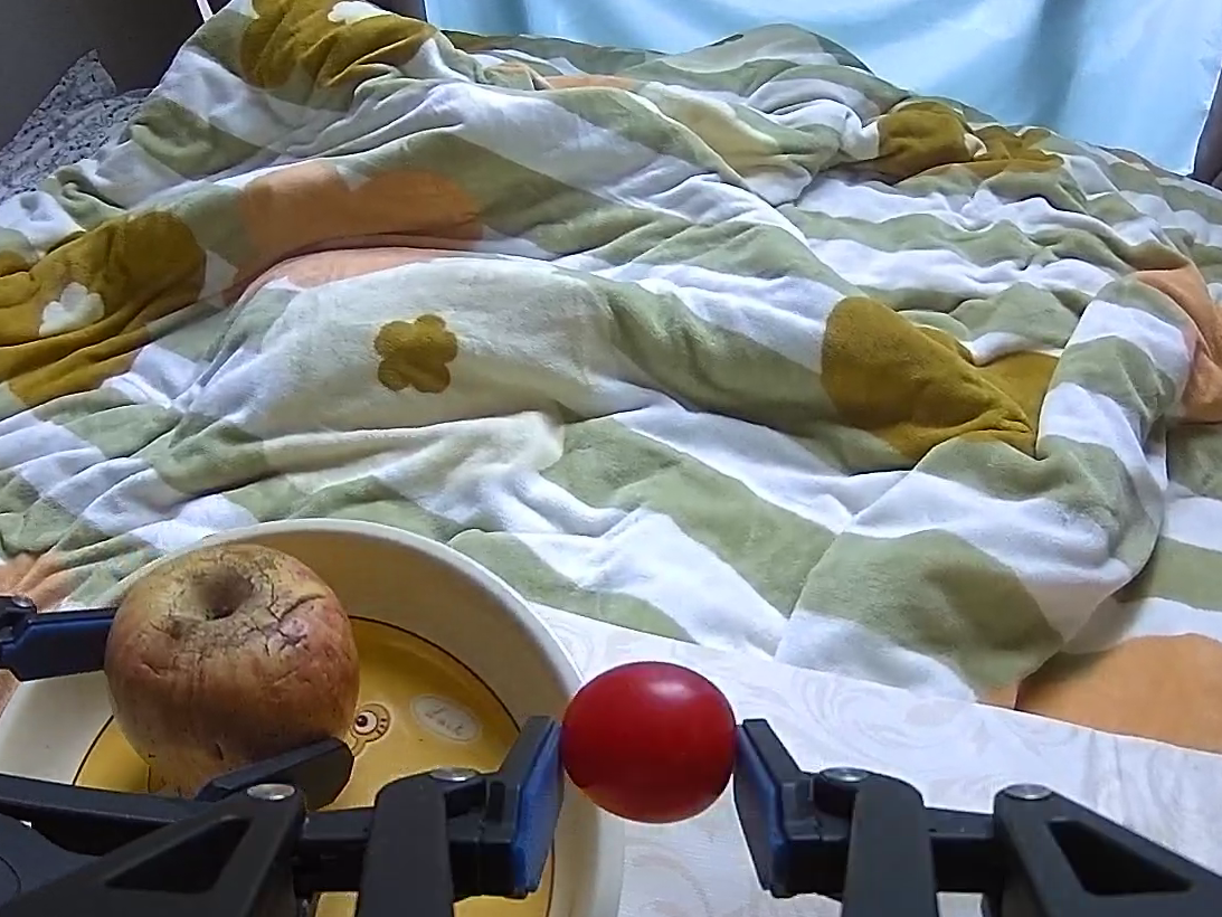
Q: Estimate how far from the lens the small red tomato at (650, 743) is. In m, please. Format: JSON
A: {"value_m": 0.125}
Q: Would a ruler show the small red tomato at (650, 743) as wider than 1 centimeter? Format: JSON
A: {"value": true}
